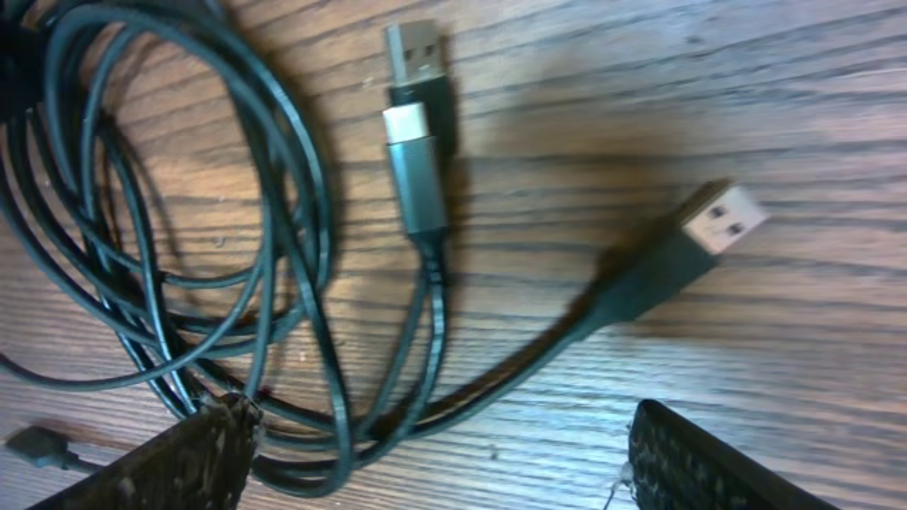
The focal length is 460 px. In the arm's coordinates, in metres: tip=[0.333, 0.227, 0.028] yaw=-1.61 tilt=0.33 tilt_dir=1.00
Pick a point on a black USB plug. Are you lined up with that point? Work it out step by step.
Black USB plug: pixel (420, 82)
Going straight down, the gripper lands at: (486, 346)
Offset right in the image ≈ -0.016 m
Offset up in the image ≈ 0.068 m
Image right, in the arm's axes = (cos(yaw), sin(yaw)) = (cos(-1.61), sin(-1.61)) = (-0.039, -0.999)
Image up, in the arm's axes = (-sin(yaw), cos(yaw)) = (0.999, -0.039)
Move = offset right × image right + offset up × image up = -0.016 × (-0.039, -0.999) + 0.068 × (0.999, -0.039) = (0.069, 0.013) m
Target = tip + move = (0.333, 0.227) + (0.069, 0.013) = (0.402, 0.240) m
Distance to move = √(0.069² + 0.013²) = 0.070 m
Lined up (within 0.02 m)? 0.070 ≥ 0.02, so no
